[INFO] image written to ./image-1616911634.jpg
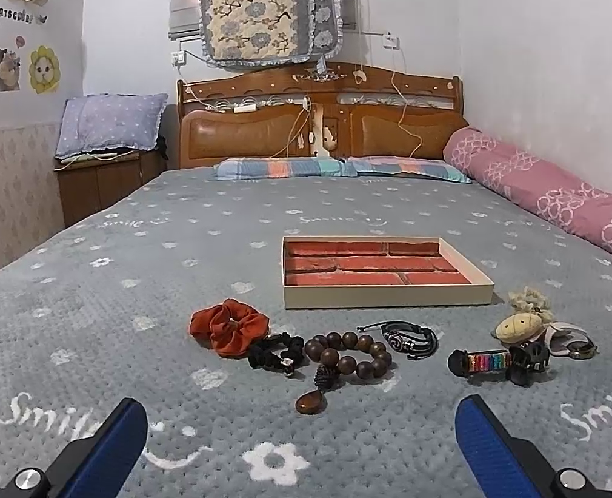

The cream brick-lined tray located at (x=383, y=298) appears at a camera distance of 52.7 cm.
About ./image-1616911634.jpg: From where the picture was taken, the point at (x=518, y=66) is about 151.4 cm away.
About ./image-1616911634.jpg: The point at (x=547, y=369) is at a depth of 36.5 cm.
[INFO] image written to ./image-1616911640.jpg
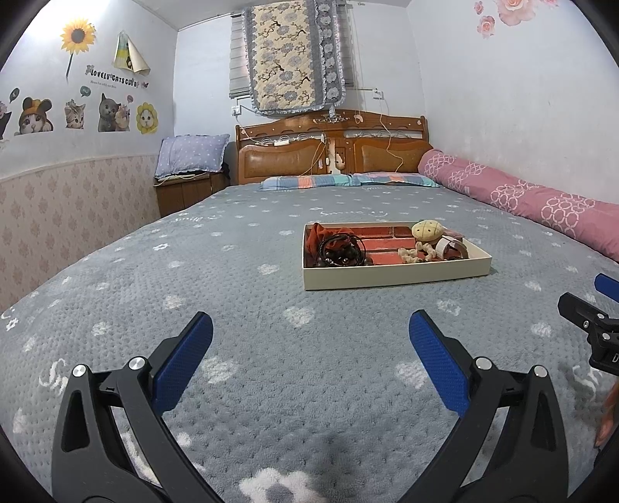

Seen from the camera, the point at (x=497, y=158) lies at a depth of 104.9 cm.
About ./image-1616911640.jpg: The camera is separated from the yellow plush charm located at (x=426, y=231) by 39.9 cm.
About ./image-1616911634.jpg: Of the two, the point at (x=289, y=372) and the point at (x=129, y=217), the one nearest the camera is the point at (x=289, y=372).
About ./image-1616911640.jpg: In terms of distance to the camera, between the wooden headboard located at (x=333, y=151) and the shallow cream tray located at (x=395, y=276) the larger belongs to the wooden headboard.
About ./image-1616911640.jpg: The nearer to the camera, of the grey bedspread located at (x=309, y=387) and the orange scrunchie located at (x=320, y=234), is the grey bedspread.
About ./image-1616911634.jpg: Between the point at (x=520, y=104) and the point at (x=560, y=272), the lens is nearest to the point at (x=560, y=272).
